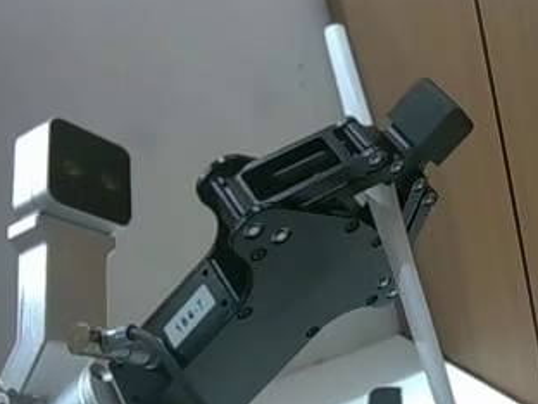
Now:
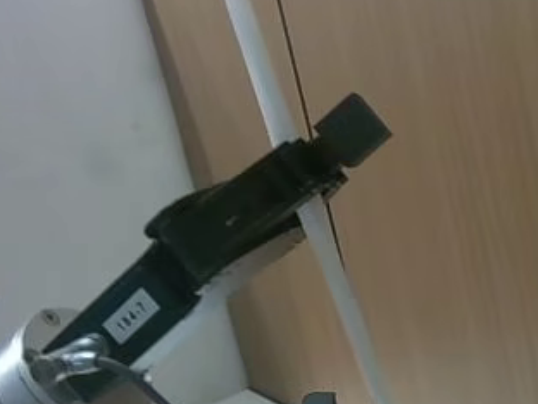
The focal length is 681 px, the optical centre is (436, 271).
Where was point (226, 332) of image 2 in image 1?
hidden
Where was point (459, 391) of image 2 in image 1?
out of view
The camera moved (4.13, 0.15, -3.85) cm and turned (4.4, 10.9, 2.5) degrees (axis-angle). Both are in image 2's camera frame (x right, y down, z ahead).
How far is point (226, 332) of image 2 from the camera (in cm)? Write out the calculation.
Same point in image 1: hidden, so can't triangulate
Estimated depth ≈ 94.9 cm
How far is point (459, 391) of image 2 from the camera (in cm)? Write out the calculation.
Same point in image 1: out of view, so can't triangulate
Estimated depth ≈ 54.3 cm
